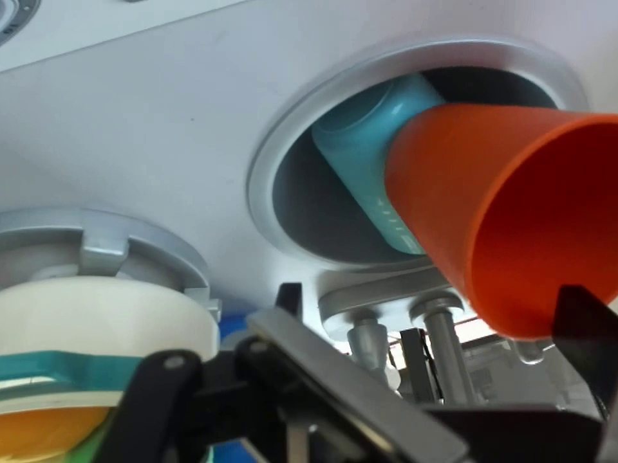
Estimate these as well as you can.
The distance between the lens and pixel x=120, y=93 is seventeen centimetres.
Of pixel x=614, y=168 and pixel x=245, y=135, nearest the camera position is pixel x=614, y=168.
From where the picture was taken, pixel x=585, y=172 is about sixteen centimetres away.
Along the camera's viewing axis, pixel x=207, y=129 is nineteen centimetres out.
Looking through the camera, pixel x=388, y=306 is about thirty-one centimetres away.
